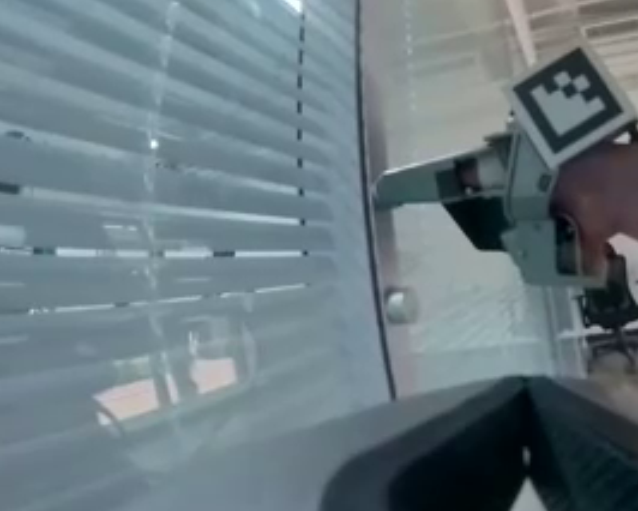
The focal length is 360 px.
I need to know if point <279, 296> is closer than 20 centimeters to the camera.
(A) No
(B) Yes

(A)

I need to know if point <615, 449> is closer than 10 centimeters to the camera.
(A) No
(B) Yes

(B)

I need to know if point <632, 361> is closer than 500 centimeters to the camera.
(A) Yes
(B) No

(A)

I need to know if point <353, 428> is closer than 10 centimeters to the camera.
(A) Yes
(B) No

(A)

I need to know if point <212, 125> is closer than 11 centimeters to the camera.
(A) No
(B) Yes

(A)

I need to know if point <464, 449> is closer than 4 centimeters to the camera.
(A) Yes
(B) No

(B)

